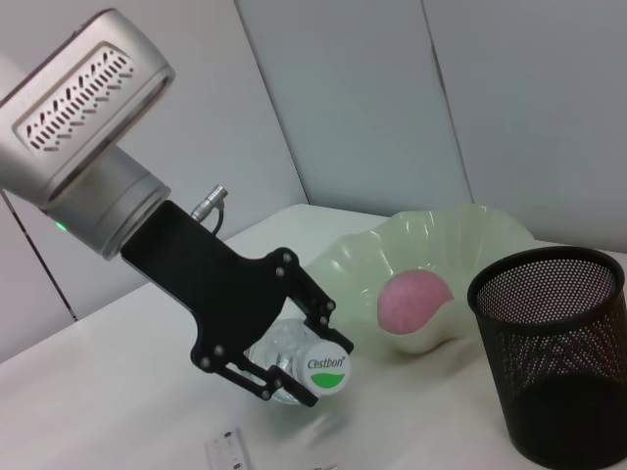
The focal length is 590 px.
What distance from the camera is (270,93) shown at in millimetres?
931

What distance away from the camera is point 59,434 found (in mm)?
566

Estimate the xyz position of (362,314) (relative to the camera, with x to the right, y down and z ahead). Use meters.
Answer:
(0.041, 0.075, 0.572)

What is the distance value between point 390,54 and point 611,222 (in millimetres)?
292

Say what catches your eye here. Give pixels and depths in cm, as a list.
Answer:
- pale green fruit plate (460, 246): 59.0 cm
- white cap (323, 368): 39.3 cm

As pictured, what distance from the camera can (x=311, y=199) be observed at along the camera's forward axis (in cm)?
99.8

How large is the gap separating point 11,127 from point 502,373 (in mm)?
284

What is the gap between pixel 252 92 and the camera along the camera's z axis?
922 mm

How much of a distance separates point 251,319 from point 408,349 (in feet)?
0.545

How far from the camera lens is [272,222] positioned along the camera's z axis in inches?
37.16

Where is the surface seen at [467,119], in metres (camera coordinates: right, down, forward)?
(0.151, -0.120, 0.611)

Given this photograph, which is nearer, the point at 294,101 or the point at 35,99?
the point at 35,99

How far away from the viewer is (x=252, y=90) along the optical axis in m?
0.921

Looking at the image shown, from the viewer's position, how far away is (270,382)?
0.375 meters

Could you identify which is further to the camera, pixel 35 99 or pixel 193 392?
pixel 193 392

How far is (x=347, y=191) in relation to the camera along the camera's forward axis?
2.902 feet

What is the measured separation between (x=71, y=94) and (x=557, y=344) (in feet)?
0.880

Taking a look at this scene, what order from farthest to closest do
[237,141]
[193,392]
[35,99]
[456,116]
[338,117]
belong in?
1. [237,141]
2. [338,117]
3. [456,116]
4. [193,392]
5. [35,99]
